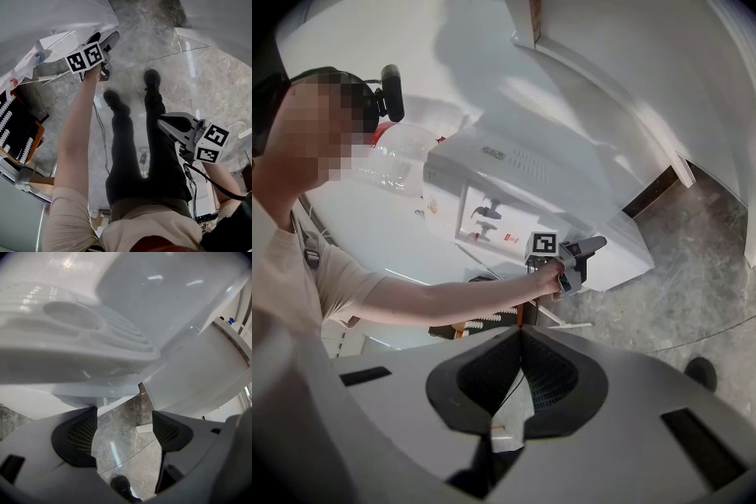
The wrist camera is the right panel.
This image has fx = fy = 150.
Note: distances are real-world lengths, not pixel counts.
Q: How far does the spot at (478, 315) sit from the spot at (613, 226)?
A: 47.6 cm
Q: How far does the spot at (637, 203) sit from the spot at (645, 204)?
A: 4.6 cm
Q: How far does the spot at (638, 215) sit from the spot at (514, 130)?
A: 69.6 cm
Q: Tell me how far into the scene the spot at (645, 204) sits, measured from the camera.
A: 51.7 cm
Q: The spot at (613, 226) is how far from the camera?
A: 40.8 cm
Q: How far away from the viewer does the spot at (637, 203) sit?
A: 53.1 cm
